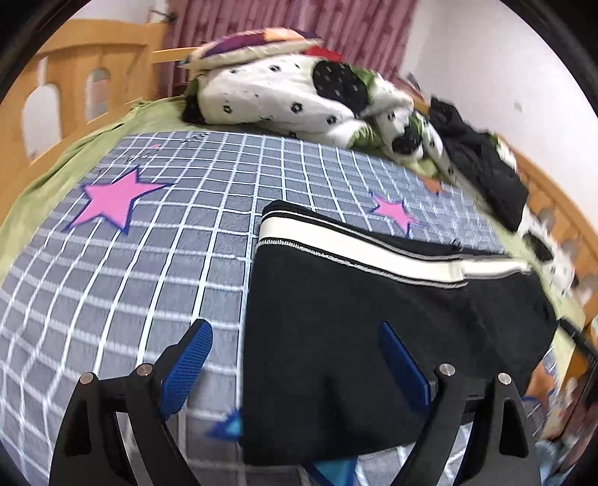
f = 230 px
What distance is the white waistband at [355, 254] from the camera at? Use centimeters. About 23.9 cm
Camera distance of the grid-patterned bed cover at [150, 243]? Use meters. About 0.218 m
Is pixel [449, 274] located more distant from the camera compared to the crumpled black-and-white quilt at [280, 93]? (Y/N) N
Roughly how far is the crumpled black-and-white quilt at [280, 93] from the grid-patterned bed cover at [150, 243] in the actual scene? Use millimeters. About 417 mm
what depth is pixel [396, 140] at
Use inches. About 20.8 in
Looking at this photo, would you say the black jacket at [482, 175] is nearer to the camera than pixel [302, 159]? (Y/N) N
